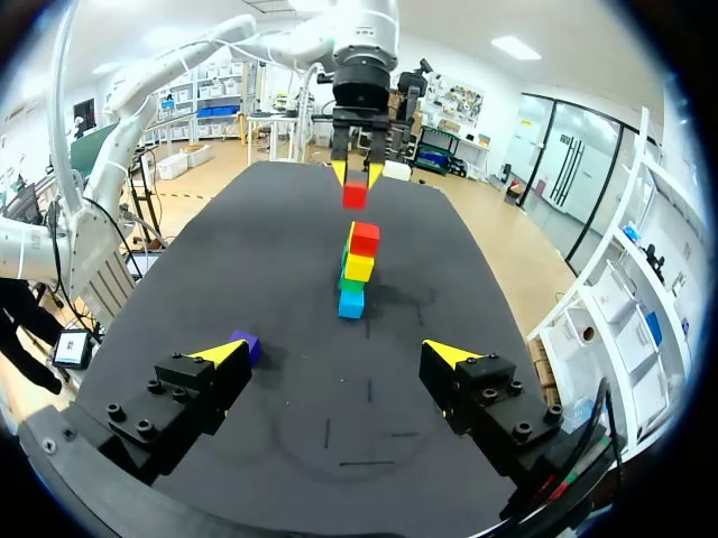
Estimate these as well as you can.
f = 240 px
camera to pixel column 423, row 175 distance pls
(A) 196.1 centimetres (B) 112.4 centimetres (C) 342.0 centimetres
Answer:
(C) 342.0 centimetres
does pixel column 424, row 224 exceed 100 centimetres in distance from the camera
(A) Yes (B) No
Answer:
(B) No
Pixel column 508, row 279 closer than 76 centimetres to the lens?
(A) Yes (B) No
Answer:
(B) No
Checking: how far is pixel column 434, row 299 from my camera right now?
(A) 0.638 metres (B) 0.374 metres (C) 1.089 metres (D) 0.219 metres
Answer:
(B) 0.374 metres
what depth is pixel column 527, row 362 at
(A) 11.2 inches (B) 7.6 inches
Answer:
(A) 11.2 inches
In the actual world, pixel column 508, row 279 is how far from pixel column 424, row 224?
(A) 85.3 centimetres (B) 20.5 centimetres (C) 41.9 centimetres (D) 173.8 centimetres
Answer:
(D) 173.8 centimetres
